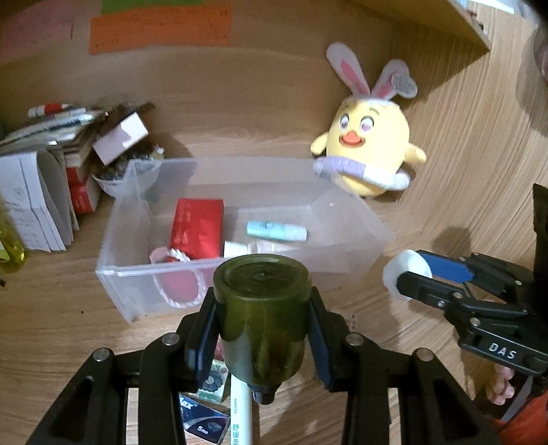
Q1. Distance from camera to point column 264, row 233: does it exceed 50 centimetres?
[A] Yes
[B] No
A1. [B] No

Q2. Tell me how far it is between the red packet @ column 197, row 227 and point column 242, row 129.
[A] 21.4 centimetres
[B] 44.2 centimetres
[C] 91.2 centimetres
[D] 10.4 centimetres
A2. [A] 21.4 centimetres

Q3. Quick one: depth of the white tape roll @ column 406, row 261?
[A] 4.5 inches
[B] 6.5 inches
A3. [B] 6.5 inches

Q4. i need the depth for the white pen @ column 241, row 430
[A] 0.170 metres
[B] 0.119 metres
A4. [B] 0.119 metres

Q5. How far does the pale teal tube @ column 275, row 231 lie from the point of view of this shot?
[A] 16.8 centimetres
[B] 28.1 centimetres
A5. [B] 28.1 centimetres

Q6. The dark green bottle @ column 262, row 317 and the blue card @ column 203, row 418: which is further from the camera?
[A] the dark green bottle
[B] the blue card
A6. [B] the blue card

